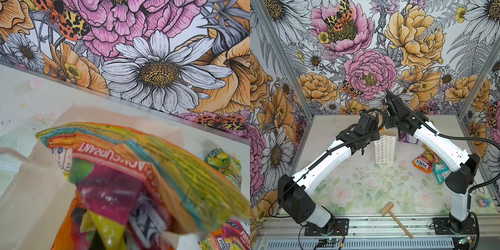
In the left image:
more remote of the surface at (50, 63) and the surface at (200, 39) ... the surface at (50, 63)
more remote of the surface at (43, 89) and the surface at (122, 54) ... the surface at (43, 89)
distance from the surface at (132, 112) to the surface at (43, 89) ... 32.1 centimetres
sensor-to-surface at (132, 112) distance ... 48.8 centimetres
